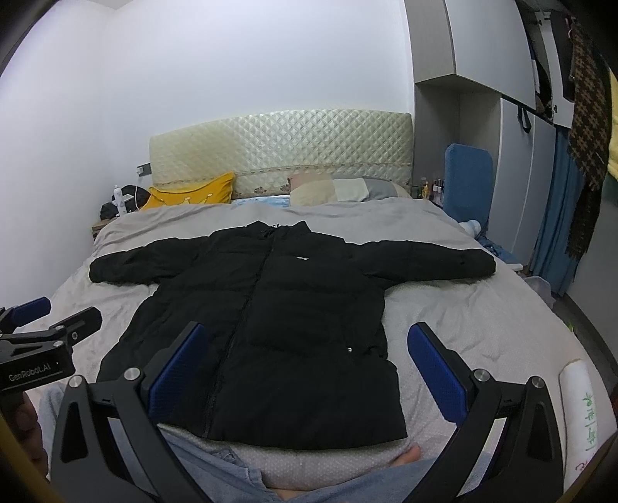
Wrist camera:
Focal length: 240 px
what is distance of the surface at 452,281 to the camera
559 millimeters
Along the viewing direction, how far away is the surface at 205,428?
249 millimeters
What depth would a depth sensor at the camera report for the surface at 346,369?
340 millimeters
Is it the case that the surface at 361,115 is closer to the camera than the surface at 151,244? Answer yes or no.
No
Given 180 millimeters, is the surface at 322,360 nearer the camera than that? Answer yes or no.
No
